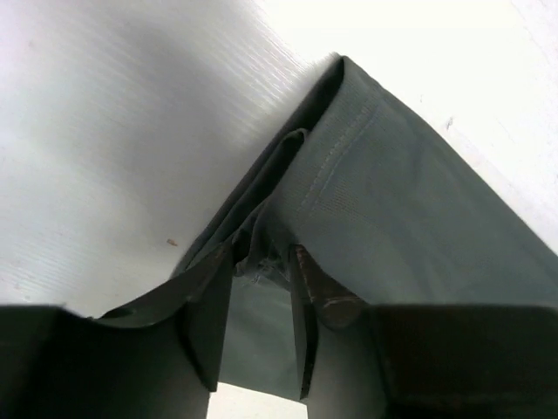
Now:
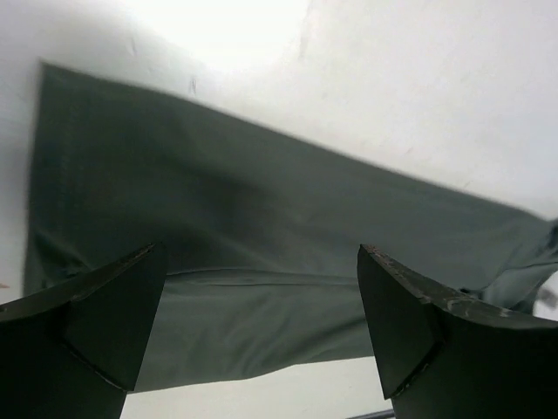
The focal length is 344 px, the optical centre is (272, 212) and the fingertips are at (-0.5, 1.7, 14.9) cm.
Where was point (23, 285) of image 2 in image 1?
[185, 253]
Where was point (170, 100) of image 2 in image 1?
[428, 131]
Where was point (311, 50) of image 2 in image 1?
out of view
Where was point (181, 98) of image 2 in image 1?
[437, 132]
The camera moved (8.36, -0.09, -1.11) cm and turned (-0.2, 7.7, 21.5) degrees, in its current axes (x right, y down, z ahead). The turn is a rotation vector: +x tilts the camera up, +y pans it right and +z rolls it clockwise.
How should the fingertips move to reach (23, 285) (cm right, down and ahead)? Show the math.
Match in image 1: (185, 253)
Lens distortion: small
Corrected for the turn = (185, 253) rotated by (0.2, -7.7, -21.5) degrees = (157, 292)
Shift in x = 157 − 23 = 134 px
Pixels from centre = 157 − 272 = -115 px
Depth = (focal length × move right − pixels from centre × move ahead) / shift = (344 × 8.36 − (-115) × (-1.11)) / 134 = (2875.84 − 127.65) / 134 = 2748.19 / 134 = 20.5 cm
Right of the camera ≈ -15.1 cm
Down from the camera ≈ 4.4 cm
From the fingertips = (right, down, depth) − fingertips = (-15.1, 4.4, 20.5) − (-0.5, 1.7, 14.9) = (-14.6, 2.7, 5.6) cm
Between the fingers? no
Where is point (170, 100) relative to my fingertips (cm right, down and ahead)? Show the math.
Match in image 1: (428, 131)
Lens distortion: small
Corrected for the turn = (428, 131) rotated by (0.2, -7.7, -21.5) degrees = (338, 92)
Shift in x = 338 − 170 = 168 px
Pixels from centre = 338 − 272 = 66 px
Depth = (focal length × move right − pixels from centre × move ahead) / shift = (344 × 8.36 − 66 × (-1.11)) / 168 = (2875.84 − (-73.26)) / 168 = 2949.1 / 168 = 17.6 cm
Right of the camera = (x − centre x) × depth / focal length = (170 − 272) × 17.6 / 344 = -5.2 cm
Down from the camera = (y − centre y) × depth / focal length = (100 − 212) × 17.6 / 344 = -5.7 cm
From the fingertips = (right, down, depth) − fingertips = (-5.2, -5.7, 17.6) − (-0.5, 1.7, 14.9) = (-4.7, -7.4, 2.7) cm
Between the fingers? no
